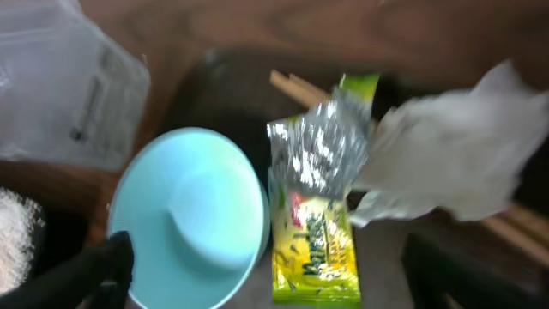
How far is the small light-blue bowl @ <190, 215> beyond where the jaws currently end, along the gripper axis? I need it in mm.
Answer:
113 mm
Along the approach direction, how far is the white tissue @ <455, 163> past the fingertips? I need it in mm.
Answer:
63 mm
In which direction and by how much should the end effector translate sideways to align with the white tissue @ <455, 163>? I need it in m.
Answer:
right by 0.099 m
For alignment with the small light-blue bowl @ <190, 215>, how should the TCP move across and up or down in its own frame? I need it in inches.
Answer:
left by 2.7 in, down by 2.7 in
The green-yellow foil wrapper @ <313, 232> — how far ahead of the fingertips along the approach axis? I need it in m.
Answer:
0.076 m
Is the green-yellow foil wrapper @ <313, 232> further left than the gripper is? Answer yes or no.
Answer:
no
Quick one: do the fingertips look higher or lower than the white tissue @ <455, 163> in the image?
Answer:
lower
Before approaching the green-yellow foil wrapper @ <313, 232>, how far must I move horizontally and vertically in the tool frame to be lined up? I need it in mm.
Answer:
right by 27 mm, down by 54 mm
